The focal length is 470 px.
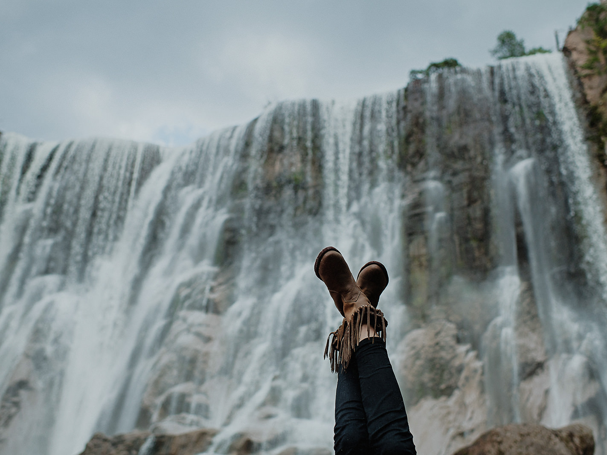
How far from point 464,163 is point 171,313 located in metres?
7.79

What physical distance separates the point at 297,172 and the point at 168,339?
558 centimetres

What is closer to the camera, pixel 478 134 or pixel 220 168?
pixel 478 134

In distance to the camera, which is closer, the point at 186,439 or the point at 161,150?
the point at 186,439

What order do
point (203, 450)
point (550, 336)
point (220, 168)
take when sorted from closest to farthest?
point (203, 450) < point (550, 336) < point (220, 168)

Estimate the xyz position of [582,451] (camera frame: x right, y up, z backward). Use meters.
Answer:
(2.96, -2.38, -5.06)

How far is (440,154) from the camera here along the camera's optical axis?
11682 mm

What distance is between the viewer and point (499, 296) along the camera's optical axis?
30.7 feet

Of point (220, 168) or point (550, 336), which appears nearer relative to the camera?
point (550, 336)

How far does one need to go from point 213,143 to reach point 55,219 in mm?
5397

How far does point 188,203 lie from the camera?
13.8 m

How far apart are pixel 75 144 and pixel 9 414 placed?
29.6 ft

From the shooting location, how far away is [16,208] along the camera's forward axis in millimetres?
14811

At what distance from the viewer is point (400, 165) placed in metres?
12.1

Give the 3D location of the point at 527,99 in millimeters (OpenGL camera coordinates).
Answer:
(5339, 3036, -11342)

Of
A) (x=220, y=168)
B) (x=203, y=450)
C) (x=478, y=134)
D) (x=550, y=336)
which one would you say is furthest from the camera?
(x=220, y=168)

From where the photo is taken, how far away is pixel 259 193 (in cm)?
1317

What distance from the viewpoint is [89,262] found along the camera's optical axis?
13609mm

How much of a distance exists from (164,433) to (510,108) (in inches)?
404

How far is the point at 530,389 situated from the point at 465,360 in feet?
3.74

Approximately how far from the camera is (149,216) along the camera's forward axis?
14.1m

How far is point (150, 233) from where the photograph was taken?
45.0 ft

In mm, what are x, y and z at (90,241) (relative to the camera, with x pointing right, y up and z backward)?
(-6355, -433, -14037)
